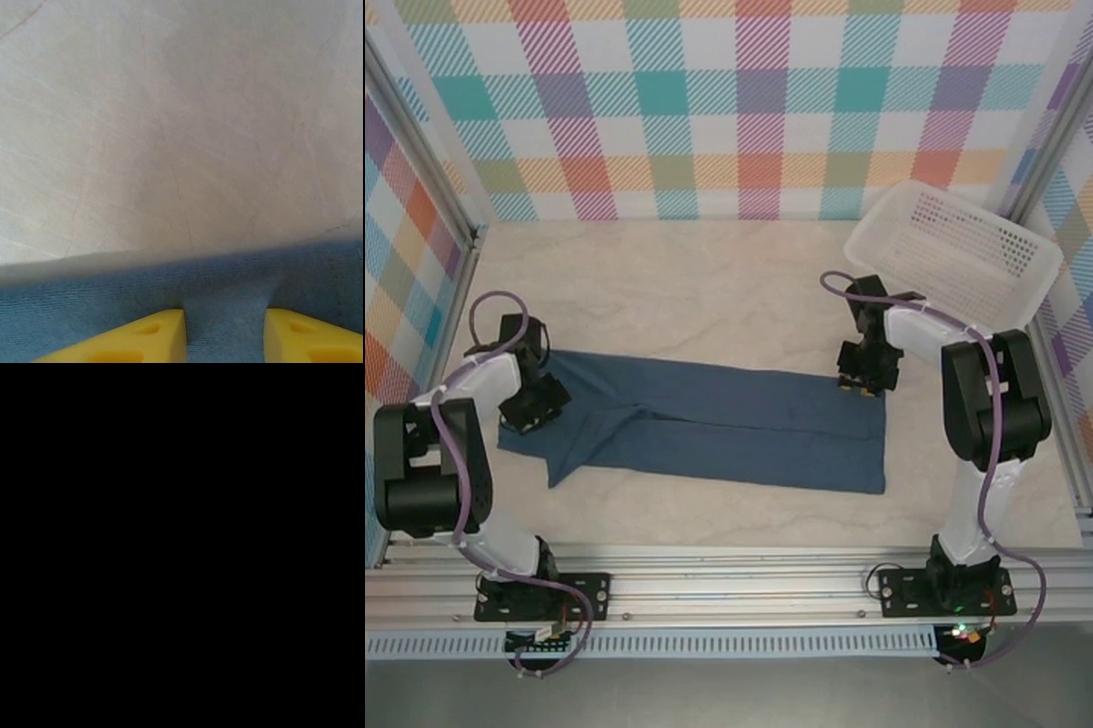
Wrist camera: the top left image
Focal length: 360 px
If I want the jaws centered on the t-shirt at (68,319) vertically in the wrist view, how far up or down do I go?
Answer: up 0.003 m
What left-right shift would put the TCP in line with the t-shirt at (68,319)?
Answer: left 0.040 m
